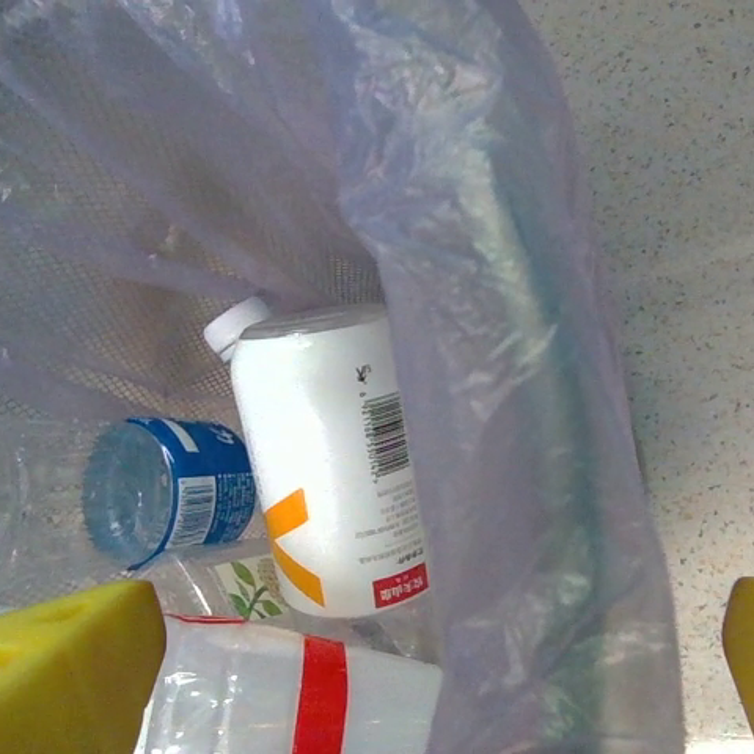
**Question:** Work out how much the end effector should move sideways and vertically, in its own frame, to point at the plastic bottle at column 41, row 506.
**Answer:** 14.1 centimeters left, 6.3 centimeters down

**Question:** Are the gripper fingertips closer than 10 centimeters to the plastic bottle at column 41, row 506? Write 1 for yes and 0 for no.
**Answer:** 0

